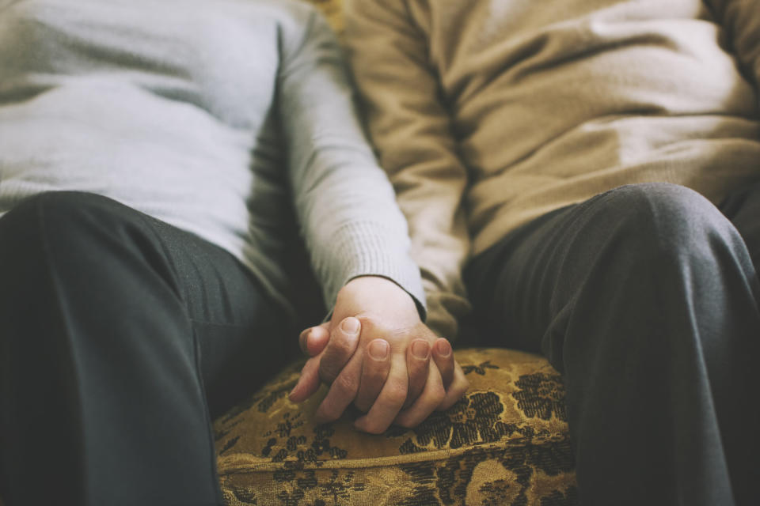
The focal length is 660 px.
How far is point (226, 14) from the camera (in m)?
0.819
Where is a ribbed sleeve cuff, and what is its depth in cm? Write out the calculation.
Pixel: (370, 262)
Edges: (329, 251), (419, 273)
Span in the image = sqrt((419 - 329)^2 + (273 - 251)^2) = 93 px
True span ≈ 9.0 cm
Depth = focal length * true span / span in the image = 660 * 9.0 / 93 = 63.9 cm
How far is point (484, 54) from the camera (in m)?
0.799
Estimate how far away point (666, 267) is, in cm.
43.9
